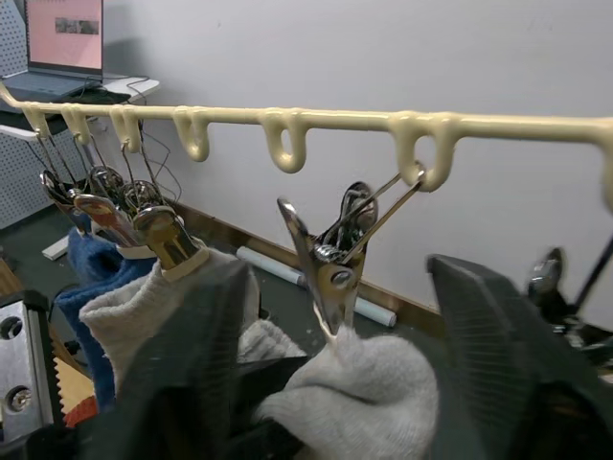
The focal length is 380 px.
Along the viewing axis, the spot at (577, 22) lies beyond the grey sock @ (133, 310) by forty-one centimetres.
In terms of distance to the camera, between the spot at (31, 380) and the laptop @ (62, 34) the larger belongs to the laptop @ (62, 34).
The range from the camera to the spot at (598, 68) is sixty centimetres.
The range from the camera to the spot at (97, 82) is one hundred one centimetres.
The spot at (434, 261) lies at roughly ten centimetres from the camera.
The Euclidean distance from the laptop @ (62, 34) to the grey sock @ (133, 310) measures one hundred sixteen centimetres.
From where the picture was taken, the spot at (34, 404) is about ten centimetres away.
